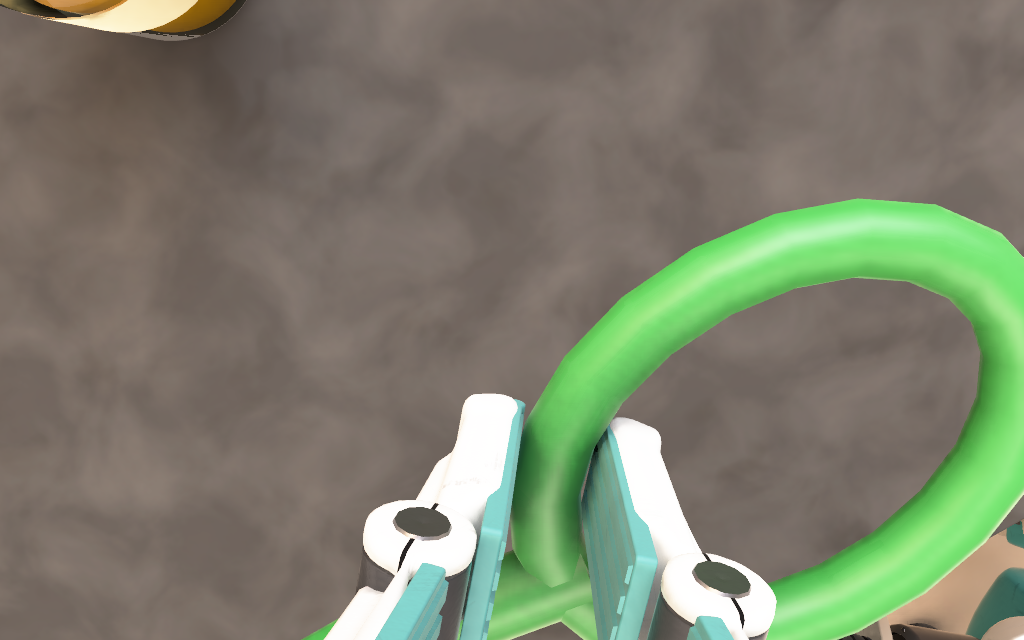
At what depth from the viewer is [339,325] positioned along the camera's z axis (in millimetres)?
354

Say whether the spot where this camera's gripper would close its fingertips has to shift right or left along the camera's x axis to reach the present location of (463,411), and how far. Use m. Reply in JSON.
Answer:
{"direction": "left", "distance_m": 0.019}

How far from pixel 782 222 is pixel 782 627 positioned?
0.292ft

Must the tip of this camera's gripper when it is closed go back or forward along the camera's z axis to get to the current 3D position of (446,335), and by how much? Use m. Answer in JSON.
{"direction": "forward", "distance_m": 0.186}

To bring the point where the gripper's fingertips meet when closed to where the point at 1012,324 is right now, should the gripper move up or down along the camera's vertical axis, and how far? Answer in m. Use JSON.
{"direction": "up", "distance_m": 0.035}

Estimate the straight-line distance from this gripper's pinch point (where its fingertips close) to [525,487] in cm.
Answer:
0.6

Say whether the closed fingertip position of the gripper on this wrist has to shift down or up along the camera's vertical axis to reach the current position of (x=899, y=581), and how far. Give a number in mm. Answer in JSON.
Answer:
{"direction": "down", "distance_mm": 21}

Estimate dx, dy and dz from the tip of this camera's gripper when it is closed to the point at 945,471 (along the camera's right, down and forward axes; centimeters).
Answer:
(8.5, -0.3, 0.9)

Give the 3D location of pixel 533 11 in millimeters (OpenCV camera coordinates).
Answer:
(8, -121, 322)

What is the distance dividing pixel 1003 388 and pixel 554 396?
92mm

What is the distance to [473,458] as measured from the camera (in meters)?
0.15

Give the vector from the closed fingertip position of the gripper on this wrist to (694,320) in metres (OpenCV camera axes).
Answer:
(0.027, -0.035, -0.008)

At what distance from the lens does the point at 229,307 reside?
0.35 m

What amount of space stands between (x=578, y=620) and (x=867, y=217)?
103mm

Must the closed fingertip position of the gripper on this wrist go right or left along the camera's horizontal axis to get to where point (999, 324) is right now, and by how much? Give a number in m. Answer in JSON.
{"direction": "right", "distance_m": 0.089}

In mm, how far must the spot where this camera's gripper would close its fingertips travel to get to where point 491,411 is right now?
21

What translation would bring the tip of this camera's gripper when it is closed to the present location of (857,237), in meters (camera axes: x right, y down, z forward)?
(0.057, -0.051, -0.013)

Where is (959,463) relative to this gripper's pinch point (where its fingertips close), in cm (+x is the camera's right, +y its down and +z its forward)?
(8.7, -0.5, 0.7)

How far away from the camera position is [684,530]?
13.9 centimetres

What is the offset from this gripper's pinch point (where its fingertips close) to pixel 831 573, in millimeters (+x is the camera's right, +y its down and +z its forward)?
(63, 21, 14)
